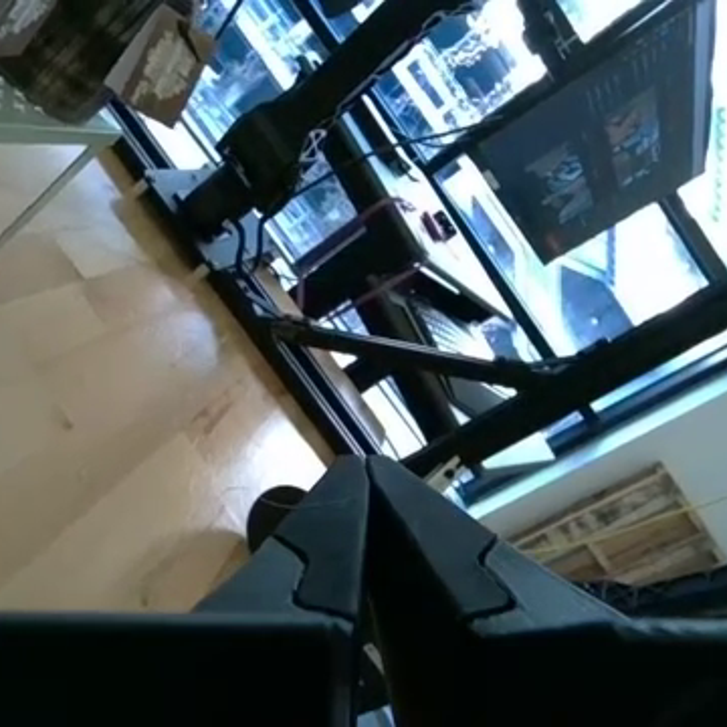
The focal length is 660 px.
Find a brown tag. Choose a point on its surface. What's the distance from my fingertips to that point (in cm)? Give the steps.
Where the fingertips would meet: pixel (359, 484), depth: about 11.0 cm
Brown tag: pixel (156, 73), depth: about 32.6 cm
Forward = object depth - fingertip depth = 32.6 - 11.0 = 21.6 cm
Right of the fingertips: about -8.2 cm
Down from the fingertips: about -16.7 cm
Total distance = sqrt(forward^2 + right^2 + down^2) = sqrt(21.6^2 + (-8.2)^2 + (-16.7)^2) = 28.5 cm
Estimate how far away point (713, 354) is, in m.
3.297
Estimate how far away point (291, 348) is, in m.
0.740
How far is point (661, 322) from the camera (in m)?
0.606
